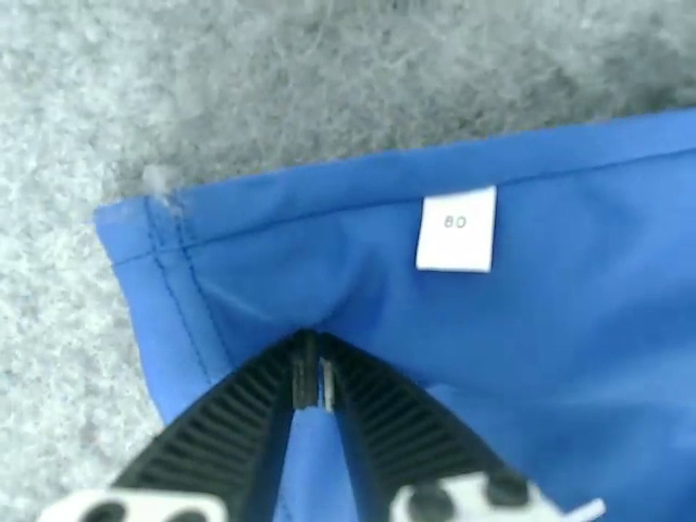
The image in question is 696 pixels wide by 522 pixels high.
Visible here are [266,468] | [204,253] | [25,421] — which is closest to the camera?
[266,468]

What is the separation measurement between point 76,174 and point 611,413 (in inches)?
5.22

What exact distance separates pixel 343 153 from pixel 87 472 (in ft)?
0.359

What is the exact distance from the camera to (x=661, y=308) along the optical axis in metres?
0.106

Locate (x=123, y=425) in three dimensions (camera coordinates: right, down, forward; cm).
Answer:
(-5.9, 4.3, 13.0)

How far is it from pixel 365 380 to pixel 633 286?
61mm

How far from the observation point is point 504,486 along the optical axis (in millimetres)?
76

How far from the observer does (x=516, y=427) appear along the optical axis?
115mm

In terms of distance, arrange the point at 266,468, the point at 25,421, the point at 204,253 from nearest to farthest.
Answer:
the point at 266,468 < the point at 204,253 < the point at 25,421

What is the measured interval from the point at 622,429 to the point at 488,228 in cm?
5.6

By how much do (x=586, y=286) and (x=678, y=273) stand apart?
0.060 ft

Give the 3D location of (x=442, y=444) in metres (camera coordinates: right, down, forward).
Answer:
(0.017, 0.032, 0.087)

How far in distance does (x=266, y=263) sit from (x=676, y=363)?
9.3 cm

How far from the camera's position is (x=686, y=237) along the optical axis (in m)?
0.103

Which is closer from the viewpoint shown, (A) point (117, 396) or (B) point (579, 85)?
(B) point (579, 85)

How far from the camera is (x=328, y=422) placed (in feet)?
0.393

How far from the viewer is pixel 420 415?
0.307ft

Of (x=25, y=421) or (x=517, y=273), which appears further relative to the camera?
(x=25, y=421)

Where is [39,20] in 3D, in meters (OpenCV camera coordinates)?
(-0.064, -0.051, 0.102)

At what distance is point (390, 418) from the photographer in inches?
3.67

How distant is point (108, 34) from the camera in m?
0.102

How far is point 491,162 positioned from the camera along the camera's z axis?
10.2 cm

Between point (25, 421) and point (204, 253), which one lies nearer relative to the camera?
point (204, 253)
